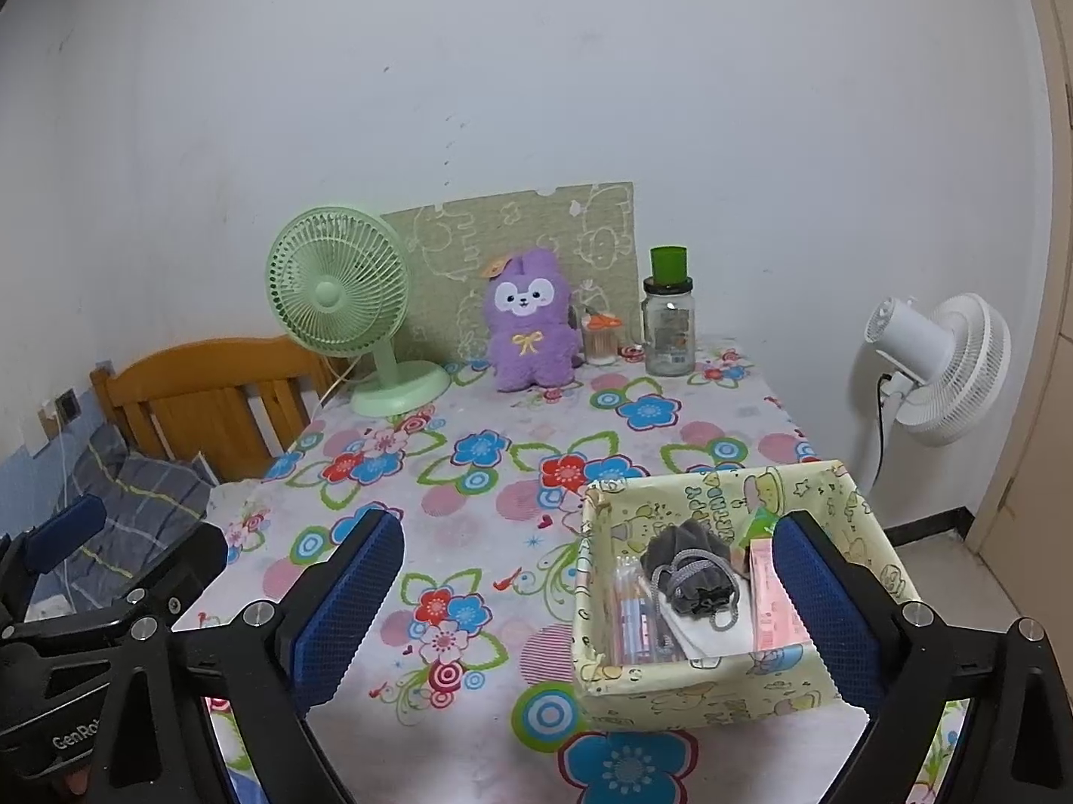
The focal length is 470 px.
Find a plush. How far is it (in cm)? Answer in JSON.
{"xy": [534, 342], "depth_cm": 67.1}
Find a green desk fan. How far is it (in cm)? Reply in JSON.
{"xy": [336, 263], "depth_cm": 51.7}
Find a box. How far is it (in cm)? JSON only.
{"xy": [621, 512], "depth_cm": 33.1}
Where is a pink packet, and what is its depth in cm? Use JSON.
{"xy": [777, 621], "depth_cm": 23.9}
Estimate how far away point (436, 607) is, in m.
0.345
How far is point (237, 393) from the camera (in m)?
0.811
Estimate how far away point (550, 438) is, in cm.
56.8
